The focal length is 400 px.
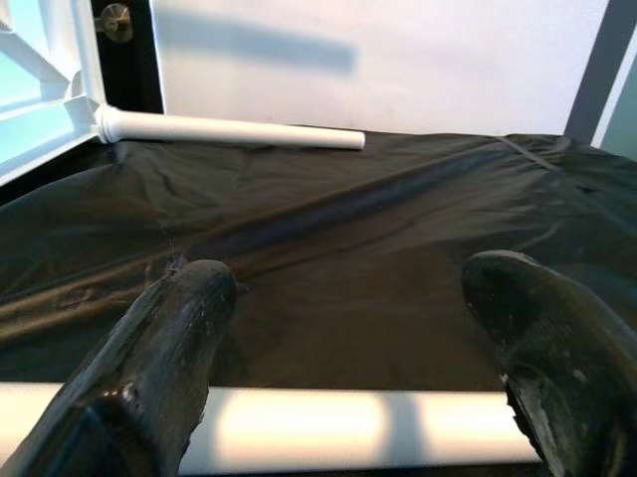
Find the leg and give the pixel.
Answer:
[328, 428]

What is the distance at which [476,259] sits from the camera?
97 millimetres

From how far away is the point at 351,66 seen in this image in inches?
27.75

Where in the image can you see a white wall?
(398, 60)

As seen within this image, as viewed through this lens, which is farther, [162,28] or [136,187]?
[162,28]

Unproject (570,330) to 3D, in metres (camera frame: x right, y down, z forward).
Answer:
(0.041, 0.017, 0.065)

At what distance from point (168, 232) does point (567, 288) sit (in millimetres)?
306

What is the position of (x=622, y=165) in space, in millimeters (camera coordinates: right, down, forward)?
(436, -92, 568)

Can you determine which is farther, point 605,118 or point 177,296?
point 605,118

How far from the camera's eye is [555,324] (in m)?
0.07

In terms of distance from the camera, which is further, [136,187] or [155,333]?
[136,187]

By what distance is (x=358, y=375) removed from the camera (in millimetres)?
194

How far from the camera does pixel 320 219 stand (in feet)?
1.20

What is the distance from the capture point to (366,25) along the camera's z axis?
0.68m

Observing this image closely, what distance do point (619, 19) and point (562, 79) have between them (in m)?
0.12

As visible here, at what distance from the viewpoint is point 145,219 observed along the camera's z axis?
0.34 m

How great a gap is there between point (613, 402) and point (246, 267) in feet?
0.82

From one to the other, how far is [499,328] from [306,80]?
693 mm

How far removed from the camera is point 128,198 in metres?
0.38
